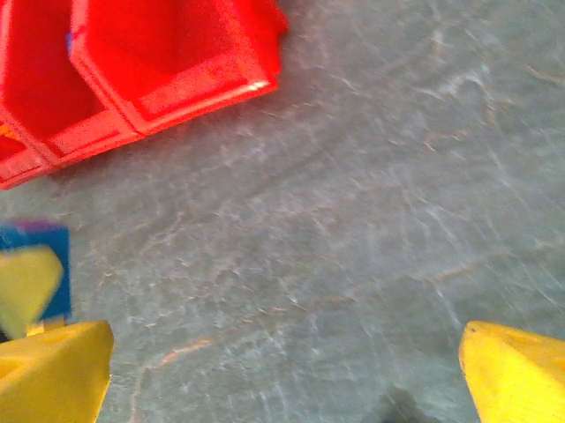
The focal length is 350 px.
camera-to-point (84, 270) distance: 33 centimeters
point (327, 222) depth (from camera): 21 centimeters
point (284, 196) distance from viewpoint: 22 centimeters
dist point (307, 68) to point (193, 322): 19 centimeters
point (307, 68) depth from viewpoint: 23 centimeters
